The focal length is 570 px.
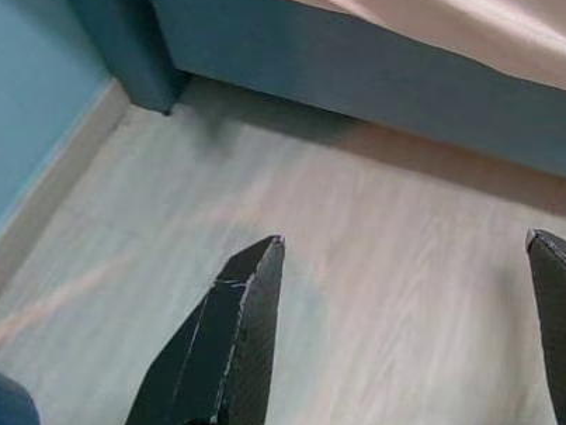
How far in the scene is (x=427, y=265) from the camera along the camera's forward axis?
750 mm

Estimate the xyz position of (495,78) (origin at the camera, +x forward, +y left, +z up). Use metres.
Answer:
(0.560, -0.220, 0.139)

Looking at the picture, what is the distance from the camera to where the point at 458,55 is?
1.830 ft

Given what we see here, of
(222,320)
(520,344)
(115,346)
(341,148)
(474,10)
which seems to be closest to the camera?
(222,320)

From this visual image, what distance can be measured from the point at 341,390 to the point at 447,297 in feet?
0.584

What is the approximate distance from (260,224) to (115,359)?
10.07 inches

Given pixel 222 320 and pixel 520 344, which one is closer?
pixel 222 320

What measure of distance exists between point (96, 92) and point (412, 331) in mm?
575

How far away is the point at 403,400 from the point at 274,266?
615 millimetres

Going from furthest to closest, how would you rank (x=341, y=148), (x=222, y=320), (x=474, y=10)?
(x=341, y=148) > (x=474, y=10) > (x=222, y=320)

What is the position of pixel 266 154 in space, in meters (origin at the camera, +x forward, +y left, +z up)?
(0.872, 0.023, 0.090)

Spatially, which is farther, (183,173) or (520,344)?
(183,173)

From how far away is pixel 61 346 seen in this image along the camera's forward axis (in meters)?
0.775

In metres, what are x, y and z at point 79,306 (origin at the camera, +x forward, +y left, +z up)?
(0.797, 0.270, -0.124)

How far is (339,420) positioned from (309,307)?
144 millimetres

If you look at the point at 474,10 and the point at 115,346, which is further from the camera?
the point at 115,346

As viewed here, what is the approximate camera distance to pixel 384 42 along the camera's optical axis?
0.588 metres

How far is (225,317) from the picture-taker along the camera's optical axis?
0.280 feet

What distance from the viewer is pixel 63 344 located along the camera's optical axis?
777 millimetres

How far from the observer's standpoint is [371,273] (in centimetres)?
75.7

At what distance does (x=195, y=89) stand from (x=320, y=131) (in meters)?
0.225

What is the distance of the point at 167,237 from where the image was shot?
2.709 feet

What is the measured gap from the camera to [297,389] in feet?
2.295
